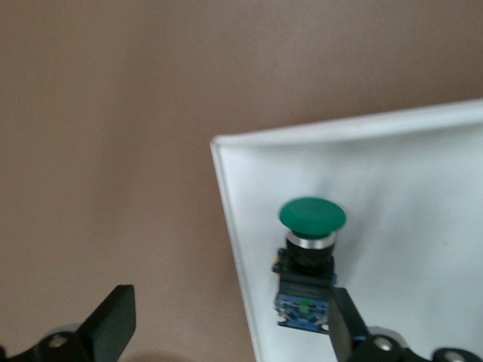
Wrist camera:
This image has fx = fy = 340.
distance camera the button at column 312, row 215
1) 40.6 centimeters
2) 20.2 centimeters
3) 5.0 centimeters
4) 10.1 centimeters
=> 2)
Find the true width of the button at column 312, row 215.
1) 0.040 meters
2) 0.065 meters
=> 1)
